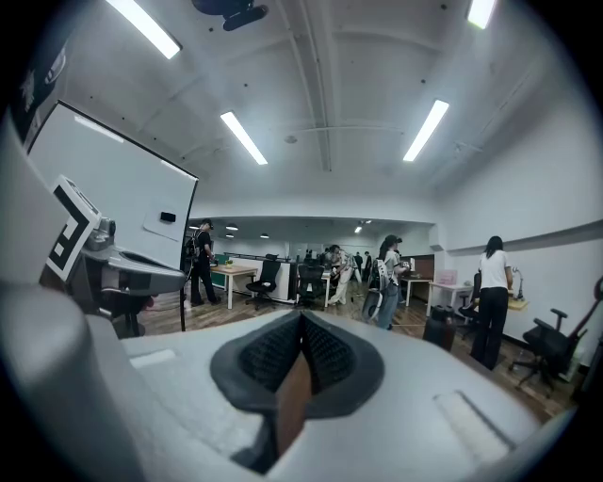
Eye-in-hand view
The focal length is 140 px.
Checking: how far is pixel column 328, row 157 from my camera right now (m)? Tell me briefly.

Looks like 2.80 m.

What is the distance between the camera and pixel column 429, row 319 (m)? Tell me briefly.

Depth: 0.43 m.

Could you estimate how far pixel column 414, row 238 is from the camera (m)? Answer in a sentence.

I'd estimate 3.86 m.

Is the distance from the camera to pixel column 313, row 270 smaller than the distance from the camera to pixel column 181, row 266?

no

